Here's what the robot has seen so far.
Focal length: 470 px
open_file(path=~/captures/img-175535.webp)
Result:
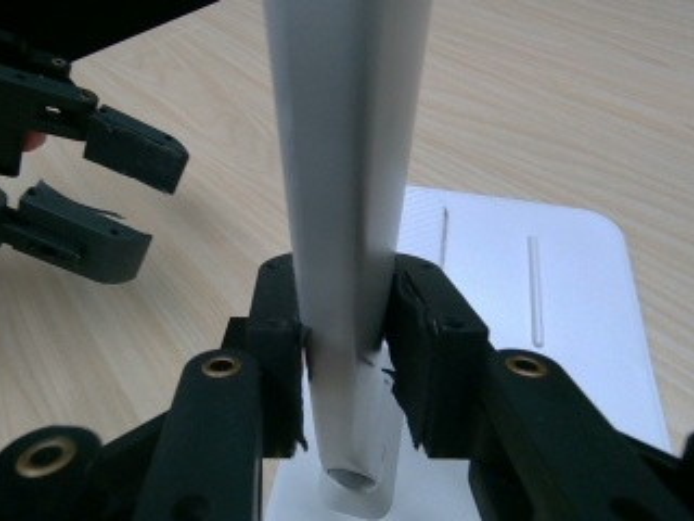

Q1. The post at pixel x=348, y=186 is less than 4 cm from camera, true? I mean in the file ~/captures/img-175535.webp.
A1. no

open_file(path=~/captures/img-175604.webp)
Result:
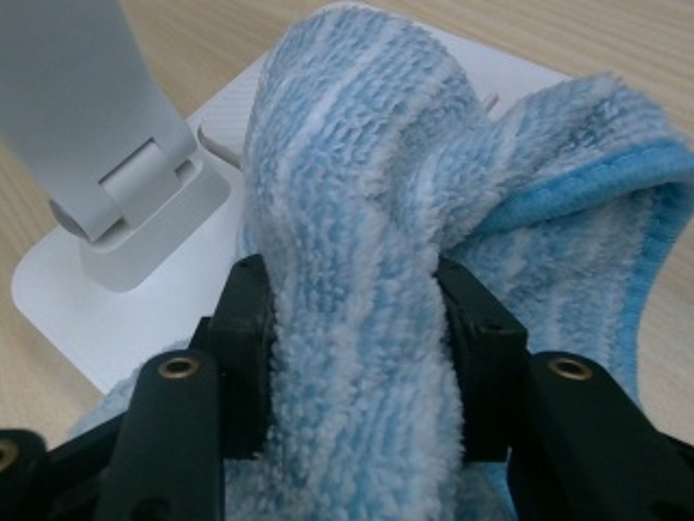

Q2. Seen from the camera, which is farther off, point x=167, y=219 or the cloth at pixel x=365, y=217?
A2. point x=167, y=219

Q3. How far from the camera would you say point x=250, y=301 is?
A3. 7.7 cm

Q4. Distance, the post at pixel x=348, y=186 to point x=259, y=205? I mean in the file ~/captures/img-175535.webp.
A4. 20.2 cm

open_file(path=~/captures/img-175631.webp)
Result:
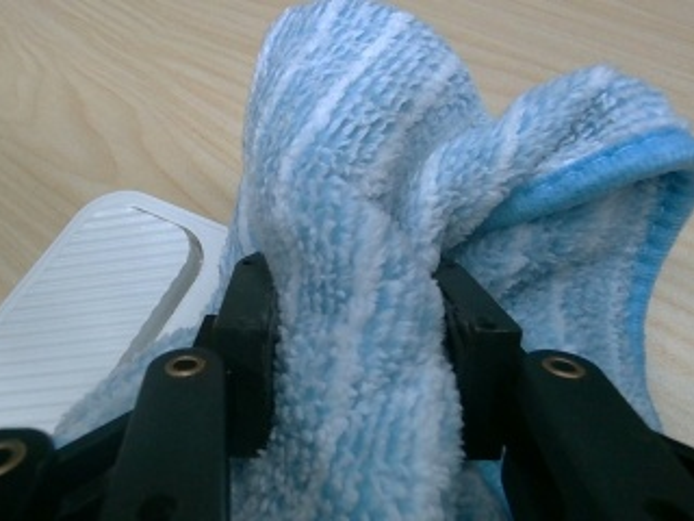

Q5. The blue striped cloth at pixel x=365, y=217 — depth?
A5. 7.2 cm

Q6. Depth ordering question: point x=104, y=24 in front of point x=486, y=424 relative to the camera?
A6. no

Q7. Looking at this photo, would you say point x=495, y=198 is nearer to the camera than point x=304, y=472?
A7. no

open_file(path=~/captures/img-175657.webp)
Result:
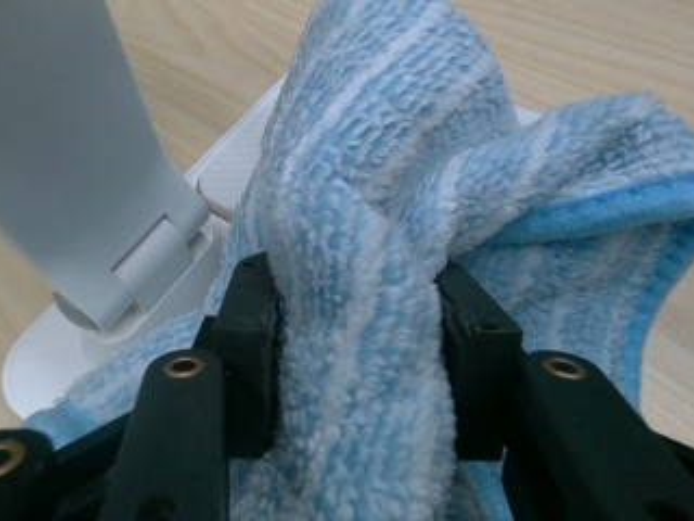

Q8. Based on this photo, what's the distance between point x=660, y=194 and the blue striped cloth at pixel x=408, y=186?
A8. 4.3 cm

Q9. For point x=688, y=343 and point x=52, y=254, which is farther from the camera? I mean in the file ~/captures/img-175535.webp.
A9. point x=688, y=343

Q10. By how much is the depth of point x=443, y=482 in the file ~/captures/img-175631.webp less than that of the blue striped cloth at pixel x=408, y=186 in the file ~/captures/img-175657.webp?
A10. 2.8 cm

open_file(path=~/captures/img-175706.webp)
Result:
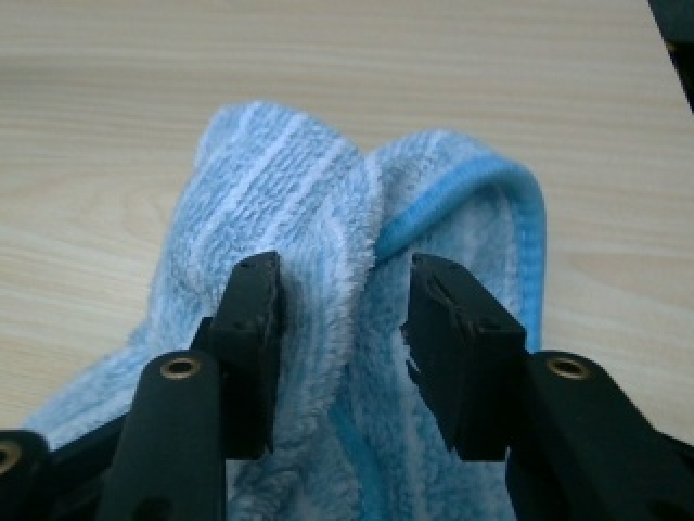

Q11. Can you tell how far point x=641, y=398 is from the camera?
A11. 14.0 cm

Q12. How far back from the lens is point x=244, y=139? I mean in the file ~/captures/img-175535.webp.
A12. 29.3 cm

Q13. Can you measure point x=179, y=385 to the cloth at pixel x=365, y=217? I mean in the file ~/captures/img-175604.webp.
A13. 3.6 cm

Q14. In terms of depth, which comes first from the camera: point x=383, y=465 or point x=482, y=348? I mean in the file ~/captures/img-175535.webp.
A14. point x=482, y=348

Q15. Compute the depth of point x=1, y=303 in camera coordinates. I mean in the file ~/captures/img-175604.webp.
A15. 14.2 cm

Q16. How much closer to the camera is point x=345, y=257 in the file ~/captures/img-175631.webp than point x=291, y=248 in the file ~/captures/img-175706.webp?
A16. 4.2 cm

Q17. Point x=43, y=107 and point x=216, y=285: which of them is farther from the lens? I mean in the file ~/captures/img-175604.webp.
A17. point x=216, y=285

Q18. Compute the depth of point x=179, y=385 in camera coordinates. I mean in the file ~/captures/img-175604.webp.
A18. 6.2 cm

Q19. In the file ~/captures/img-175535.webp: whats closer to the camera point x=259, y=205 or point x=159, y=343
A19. point x=159, y=343

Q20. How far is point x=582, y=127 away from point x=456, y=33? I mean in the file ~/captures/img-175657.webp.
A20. 2.8 cm

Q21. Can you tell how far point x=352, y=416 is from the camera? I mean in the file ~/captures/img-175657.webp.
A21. 6.9 cm

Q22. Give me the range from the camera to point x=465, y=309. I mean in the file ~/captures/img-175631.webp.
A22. 7.4 cm

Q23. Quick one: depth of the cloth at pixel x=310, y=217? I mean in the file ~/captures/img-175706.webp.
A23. 11.7 cm

